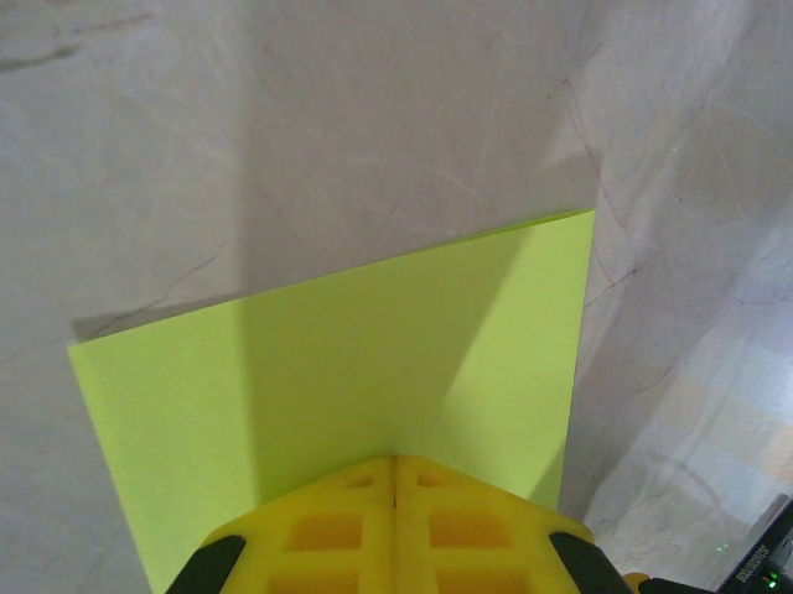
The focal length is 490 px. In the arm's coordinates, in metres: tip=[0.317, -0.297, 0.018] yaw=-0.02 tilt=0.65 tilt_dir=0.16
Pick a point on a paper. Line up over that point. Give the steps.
Paper: pixel (436, 353)
Spot straight below the gripper: (390, 479)
Gap right in the picture ≈ 0.009 m
Gap up in the picture ≈ 0.025 m
Picture right, in the arm's axes = (cos(yaw), sin(yaw)) = (cos(-0.02), sin(-0.02)) = (1.000, -0.020)
Picture up, in the arm's axes = (-sin(yaw), cos(yaw)) = (0.020, 1.000)
Move = gap right × picture right + gap up × picture up = 0.009 × (1.000, -0.020) + 0.025 × (0.020, 1.000) = (0.009, 0.025) m
New position = tip + move = (0.317, -0.297) + (0.009, 0.025) = (0.326, -0.272) m
Length of the move = √(0.009² + 0.025²) = 0.027 m
Lined up before the move (within 0.02 m)? 0.027 ≥ 0.02, so no
